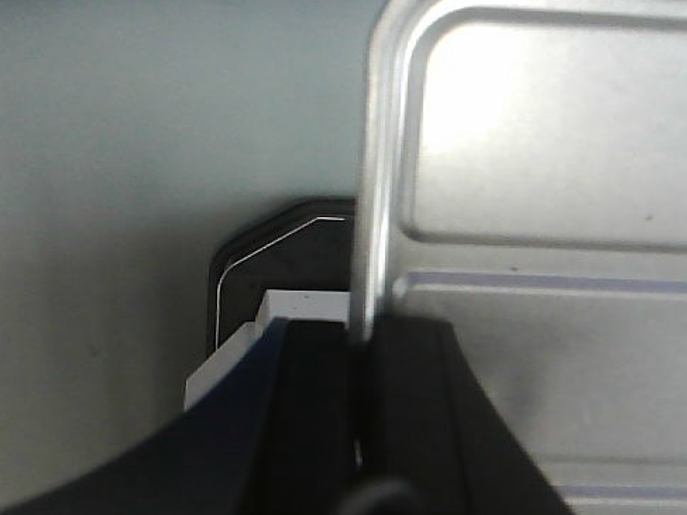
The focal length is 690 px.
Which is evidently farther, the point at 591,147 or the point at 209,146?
the point at 209,146

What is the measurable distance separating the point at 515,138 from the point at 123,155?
85.3 centimetres

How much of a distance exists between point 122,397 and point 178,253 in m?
0.242

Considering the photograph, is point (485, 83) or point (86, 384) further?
point (86, 384)

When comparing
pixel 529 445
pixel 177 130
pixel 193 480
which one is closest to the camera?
pixel 193 480

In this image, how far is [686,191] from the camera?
12.0 cm

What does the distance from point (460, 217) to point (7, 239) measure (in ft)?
3.125

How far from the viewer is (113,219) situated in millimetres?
936

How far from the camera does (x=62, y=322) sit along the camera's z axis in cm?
98.4

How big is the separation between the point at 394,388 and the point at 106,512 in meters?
0.046

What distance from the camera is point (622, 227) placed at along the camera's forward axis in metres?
0.121

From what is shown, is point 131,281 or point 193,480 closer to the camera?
point 193,480

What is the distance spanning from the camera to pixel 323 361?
4.36 inches

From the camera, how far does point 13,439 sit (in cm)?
127.4

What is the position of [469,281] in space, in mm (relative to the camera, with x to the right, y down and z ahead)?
(23, 4, 127)

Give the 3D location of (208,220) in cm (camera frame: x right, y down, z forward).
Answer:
(-19.1, -5.2, 99.1)

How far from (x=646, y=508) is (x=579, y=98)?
10.3cm

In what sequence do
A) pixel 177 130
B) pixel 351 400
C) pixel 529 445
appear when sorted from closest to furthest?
pixel 351 400 < pixel 529 445 < pixel 177 130

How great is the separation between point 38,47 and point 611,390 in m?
0.909

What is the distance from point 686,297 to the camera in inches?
5.32

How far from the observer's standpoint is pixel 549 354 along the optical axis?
0.137m

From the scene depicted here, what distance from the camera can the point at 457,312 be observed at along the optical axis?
13.3 centimetres

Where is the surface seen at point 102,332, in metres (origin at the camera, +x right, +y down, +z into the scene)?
(-0.341, 0.105, 1.008)
